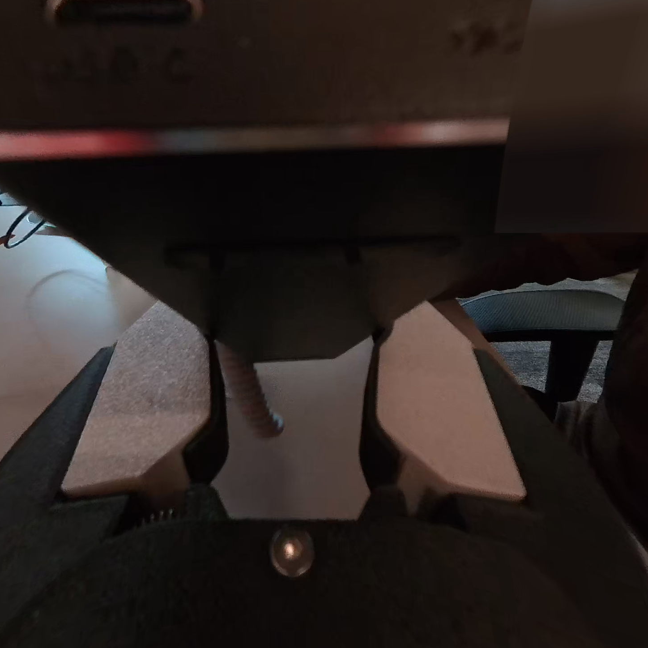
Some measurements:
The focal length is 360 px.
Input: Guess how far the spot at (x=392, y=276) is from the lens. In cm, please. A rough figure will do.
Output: It's 6 cm away.
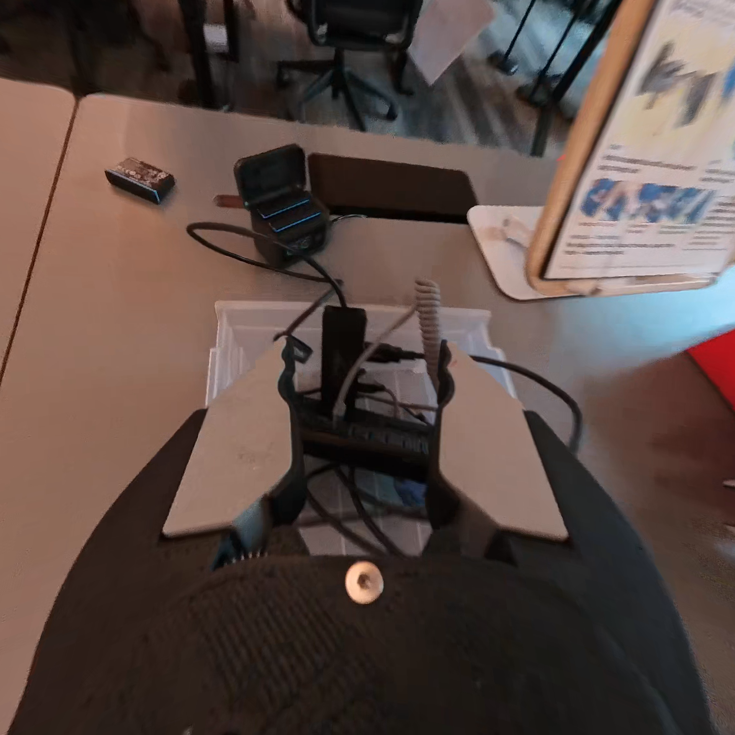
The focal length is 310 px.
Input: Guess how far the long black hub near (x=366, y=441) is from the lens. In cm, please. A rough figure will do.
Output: It's 23 cm away.
